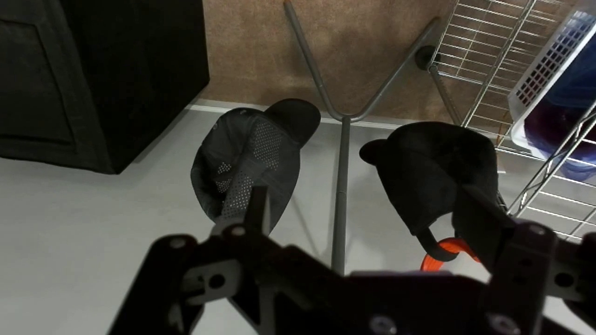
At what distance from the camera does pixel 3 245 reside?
0.875 metres

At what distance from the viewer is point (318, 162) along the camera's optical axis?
1239 mm

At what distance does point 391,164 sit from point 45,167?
3.884ft

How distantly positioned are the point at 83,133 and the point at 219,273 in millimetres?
962

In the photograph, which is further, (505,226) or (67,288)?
(67,288)

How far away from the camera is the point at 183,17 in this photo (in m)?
1.210

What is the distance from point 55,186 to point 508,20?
157.0 cm

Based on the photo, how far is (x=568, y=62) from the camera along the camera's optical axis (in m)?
0.560

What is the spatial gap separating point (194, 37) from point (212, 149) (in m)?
1.004

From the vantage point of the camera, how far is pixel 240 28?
54.56 inches

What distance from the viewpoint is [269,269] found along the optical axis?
90 mm

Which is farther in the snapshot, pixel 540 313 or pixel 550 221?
pixel 550 221

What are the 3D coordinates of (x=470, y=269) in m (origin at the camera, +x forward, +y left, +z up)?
(0.881, -0.440, -0.261)

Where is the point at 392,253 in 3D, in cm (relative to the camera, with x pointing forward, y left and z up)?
(90.8, -24.5, -22.8)

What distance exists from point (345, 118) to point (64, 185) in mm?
929

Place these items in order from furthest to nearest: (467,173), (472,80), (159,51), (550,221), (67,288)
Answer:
(472,80)
(159,51)
(550,221)
(67,288)
(467,173)

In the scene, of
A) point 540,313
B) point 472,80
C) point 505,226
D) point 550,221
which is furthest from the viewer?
point 472,80

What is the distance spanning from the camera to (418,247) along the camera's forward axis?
0.929 m

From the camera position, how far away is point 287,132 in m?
0.462

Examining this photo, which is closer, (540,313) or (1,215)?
(540,313)

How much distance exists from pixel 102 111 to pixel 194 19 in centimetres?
60.7

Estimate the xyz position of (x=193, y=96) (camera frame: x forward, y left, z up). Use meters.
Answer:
(1.394, 0.434, 0.293)

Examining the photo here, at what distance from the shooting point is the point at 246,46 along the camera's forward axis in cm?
142.2
